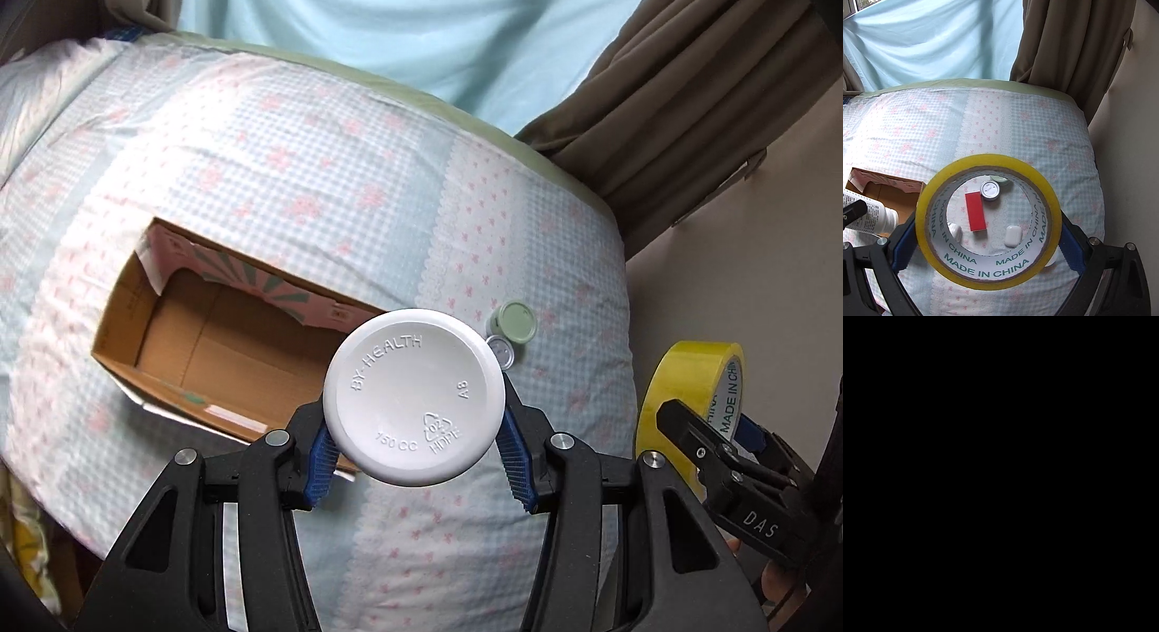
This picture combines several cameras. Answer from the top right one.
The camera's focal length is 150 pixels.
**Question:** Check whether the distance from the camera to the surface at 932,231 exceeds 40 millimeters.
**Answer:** yes

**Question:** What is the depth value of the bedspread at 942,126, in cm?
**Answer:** 53.1 centimeters

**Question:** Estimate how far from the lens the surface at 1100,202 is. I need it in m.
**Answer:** 0.431 meters

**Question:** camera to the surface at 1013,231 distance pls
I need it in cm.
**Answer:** 37.1 centimeters

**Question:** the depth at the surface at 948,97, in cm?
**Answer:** 60.6 centimeters

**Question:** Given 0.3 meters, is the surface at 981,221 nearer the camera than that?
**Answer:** no

